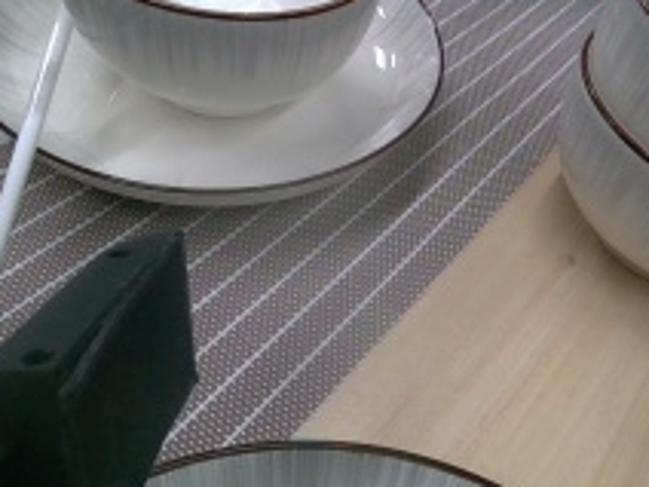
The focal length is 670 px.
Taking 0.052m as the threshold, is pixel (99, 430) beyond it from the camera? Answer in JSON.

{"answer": true}

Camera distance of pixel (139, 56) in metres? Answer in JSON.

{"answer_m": 0.206}

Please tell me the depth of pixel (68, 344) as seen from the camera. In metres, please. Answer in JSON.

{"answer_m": 0.069}

